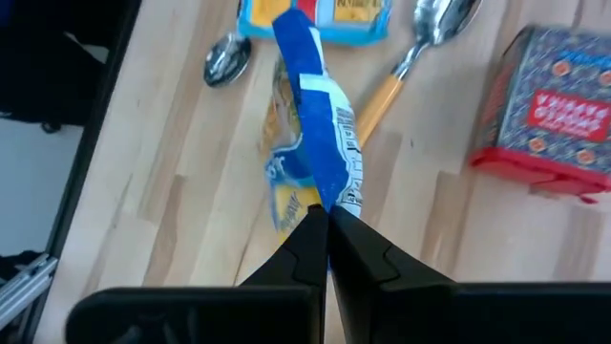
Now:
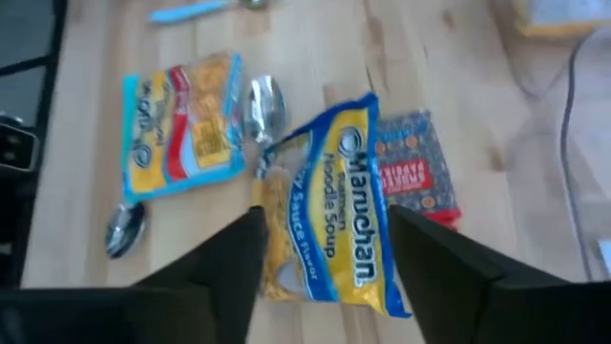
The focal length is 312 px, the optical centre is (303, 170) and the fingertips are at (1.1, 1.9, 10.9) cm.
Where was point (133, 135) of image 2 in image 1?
out of view
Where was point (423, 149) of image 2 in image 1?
out of view
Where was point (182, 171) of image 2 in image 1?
[312, 14]
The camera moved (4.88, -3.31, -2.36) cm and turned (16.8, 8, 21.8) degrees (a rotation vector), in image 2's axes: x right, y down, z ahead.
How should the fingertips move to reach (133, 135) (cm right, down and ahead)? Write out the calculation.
Same point in image 1: out of view, so can't triangulate
Depth ≈ 28.9 cm
Right of the camera ≈ -16.0 cm
Down from the camera ≈ -3.2 cm
From the fingertips = (right, down, depth) - fingertips = (-16.0, -3.2, 28.9) - (1.1, 1.9, 10.9) = (-17.1, -5.1, 18.0) cm
Between the fingers? no
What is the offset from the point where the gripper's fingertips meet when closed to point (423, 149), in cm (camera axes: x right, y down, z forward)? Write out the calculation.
Same point in image 1: out of view, so can't triangulate
Depth ≈ 21.5 cm
Right of the camera = (x - centre x) × depth / focal length = (423 - 303) × 21.5 / 312 = 8.3 cm
Down from the camera = (y - centre y) × depth / focal length = (149 - 170) × 21.5 / 312 = -1.4 cm
From the fingertips = (right, down, depth) - fingertips = (8.3, -1.4, 21.5) - (1.1, 1.9, 10.9) = (7.2, -3.3, 10.6) cm
Between the fingers? no
